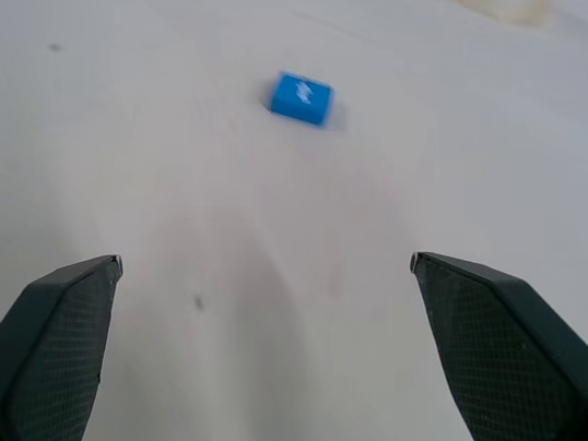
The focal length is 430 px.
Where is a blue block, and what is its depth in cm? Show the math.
Pixel: (301, 98)
Edge pixels: (275, 91), (329, 107)
Apparent size = sqrt((329 - 275)**2 + (107 - 91)**2) = 56 px
Actual size ~ 3.0 cm
Distance from the camera = focal length * actual size / apparent size = 430 * 3.0 / 56 = 23.0 cm
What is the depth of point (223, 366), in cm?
13.6
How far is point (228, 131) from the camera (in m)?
0.216
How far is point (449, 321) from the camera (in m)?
0.087
